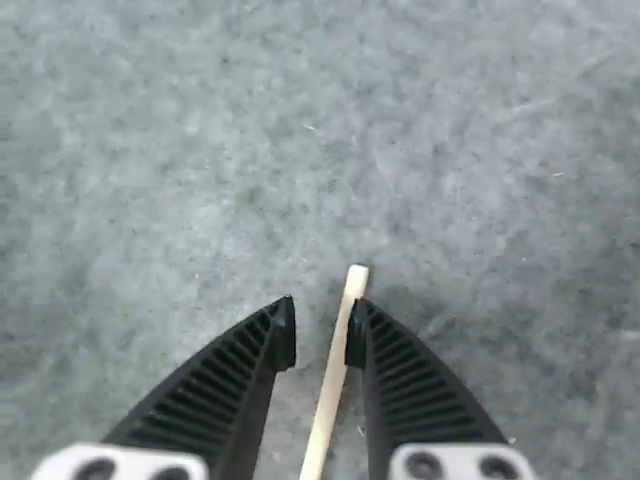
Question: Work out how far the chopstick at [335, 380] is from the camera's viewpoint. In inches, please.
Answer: 5.2 in

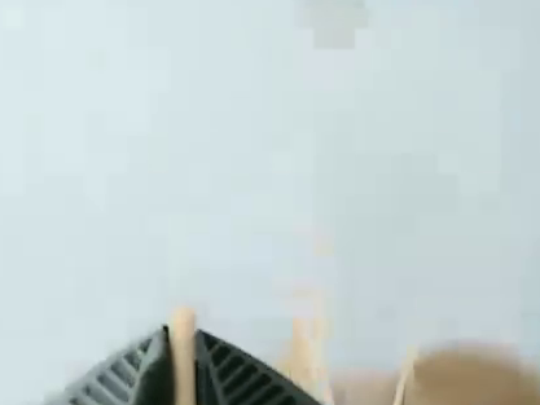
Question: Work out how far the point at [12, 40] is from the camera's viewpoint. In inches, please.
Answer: 16.1 in

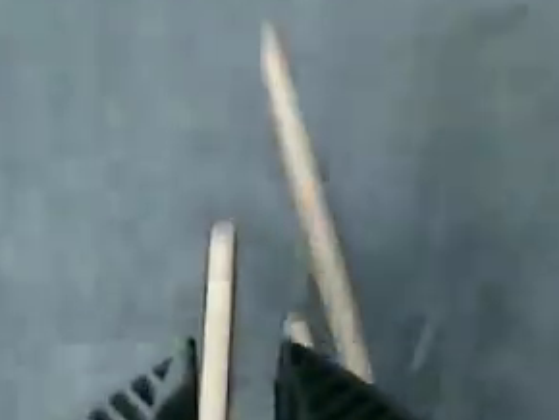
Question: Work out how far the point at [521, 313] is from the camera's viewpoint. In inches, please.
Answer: 7.8 in

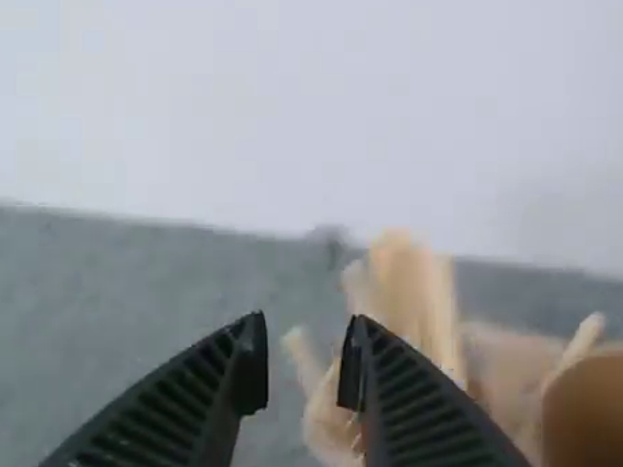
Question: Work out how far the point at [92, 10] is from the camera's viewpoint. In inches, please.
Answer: 16.7 in

